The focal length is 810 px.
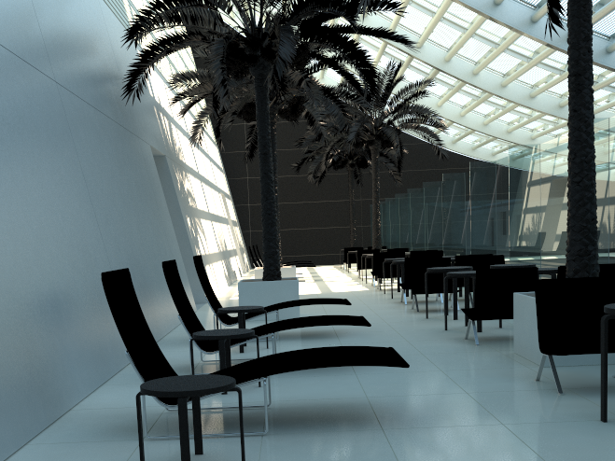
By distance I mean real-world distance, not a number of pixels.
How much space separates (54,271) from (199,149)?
20111 mm

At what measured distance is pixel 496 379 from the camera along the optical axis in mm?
7164

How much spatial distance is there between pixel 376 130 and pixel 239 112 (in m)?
8.45

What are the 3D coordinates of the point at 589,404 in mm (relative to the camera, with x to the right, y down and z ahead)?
(2095, 1292, 5983)

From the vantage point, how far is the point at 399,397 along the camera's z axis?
6.53 m

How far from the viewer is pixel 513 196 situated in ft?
44.0

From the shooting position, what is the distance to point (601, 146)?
10583 millimetres

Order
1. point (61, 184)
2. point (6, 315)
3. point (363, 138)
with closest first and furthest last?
point (6, 315) → point (61, 184) → point (363, 138)

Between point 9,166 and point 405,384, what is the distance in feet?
12.7

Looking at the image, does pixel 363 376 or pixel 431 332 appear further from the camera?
pixel 431 332

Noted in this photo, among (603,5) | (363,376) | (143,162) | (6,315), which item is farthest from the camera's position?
(603,5)

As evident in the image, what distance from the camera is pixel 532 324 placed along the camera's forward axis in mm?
8008

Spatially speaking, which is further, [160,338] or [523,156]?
[523,156]

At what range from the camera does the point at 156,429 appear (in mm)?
5689

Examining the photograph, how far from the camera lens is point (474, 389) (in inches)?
265

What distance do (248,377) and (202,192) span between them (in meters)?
18.6

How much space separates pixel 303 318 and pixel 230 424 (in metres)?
3.04

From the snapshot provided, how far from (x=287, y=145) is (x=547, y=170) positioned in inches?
1029

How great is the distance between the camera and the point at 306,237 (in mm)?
38592

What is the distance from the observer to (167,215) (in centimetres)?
1543

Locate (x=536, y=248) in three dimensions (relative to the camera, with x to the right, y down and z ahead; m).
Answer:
(3.71, 0.31, 13.41)

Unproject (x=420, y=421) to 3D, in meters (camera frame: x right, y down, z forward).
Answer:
(0.80, 1.34, 5.64)
